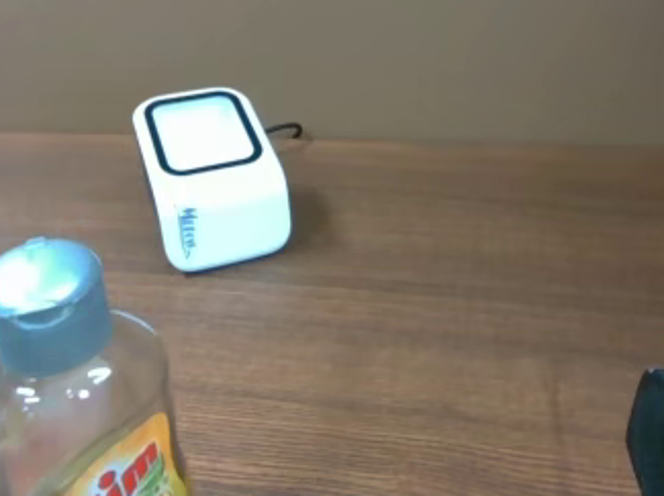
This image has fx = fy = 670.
Query: I'm the arm. In my wrist camera, how far is the bottle at (82, 464) above or below where I'm pointing?
Result: 8.0 centimeters down
Query: Does the TCP fall short of the bottle at (82, 464) after 3 centimeters along its heading? Answer yes or no.
Result: yes
Query: The bottle at (82, 464) sits on which side of the fingers, left or right?
Result: left
